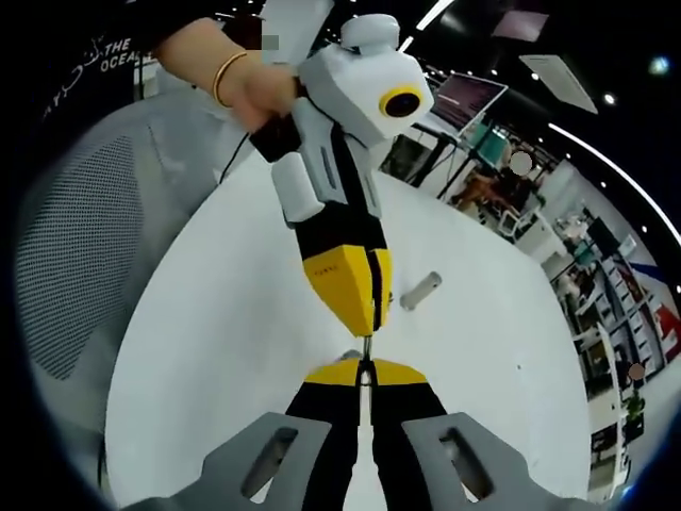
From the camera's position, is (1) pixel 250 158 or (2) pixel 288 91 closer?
(2) pixel 288 91

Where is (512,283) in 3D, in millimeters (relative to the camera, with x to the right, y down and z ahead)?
(431, 65, 508)

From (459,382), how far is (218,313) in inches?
11.91

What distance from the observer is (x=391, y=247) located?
36.7cm

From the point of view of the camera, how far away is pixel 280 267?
255 millimetres

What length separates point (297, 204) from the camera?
3.96 inches

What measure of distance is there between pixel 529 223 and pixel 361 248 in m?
3.83

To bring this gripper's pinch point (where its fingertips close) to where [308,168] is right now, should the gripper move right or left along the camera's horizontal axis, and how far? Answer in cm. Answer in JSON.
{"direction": "left", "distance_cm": 2.6}

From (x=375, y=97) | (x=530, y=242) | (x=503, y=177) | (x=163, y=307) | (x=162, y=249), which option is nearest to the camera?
(x=375, y=97)

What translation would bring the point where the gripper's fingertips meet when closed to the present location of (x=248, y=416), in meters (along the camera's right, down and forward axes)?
(-0.094, 0.072, 0.016)

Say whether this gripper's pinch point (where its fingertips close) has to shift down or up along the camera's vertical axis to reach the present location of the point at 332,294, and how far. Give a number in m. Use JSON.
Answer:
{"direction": "up", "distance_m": 0.045}

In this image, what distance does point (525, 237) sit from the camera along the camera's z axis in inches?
108.75

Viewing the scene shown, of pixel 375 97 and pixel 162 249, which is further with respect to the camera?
pixel 162 249

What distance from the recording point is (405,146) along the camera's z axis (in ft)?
6.89

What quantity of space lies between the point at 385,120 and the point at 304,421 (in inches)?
6.31

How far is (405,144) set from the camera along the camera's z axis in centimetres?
207.8

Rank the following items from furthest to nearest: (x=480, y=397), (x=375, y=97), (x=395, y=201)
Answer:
1. (x=395, y=201)
2. (x=480, y=397)
3. (x=375, y=97)

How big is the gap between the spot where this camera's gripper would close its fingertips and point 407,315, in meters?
0.18

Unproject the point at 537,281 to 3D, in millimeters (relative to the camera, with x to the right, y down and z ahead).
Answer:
(698, 83, 650)

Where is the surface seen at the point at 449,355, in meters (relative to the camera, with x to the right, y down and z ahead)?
(0.131, 0.131, 0.273)

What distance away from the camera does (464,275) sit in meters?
0.42

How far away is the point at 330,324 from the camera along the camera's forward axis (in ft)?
0.78

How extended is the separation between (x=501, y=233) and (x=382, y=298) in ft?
8.50

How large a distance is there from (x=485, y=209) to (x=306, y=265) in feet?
8.35

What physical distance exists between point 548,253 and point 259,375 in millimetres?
3899

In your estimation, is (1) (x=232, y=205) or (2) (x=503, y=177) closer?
(1) (x=232, y=205)

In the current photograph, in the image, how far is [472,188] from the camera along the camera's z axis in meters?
2.03
